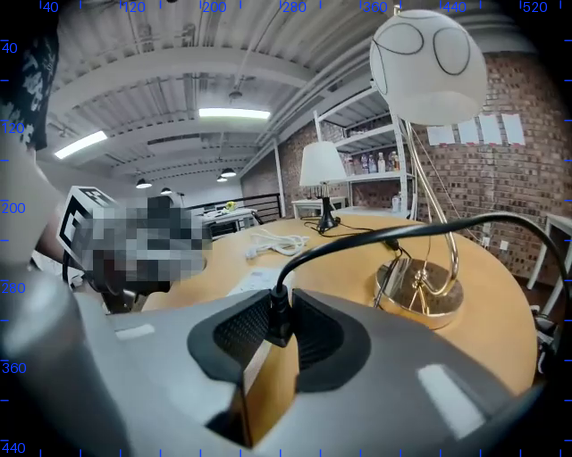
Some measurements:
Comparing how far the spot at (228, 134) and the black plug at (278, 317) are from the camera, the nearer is the black plug at (278, 317).
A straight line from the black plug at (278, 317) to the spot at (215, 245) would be 507 mm long.
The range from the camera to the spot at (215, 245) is 517 mm.
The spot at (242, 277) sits 278 mm from the camera.
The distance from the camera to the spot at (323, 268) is 274 mm.
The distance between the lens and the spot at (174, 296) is 216 mm.
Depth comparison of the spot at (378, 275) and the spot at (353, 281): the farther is the spot at (353, 281).
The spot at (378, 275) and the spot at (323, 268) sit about 115 mm from each other.
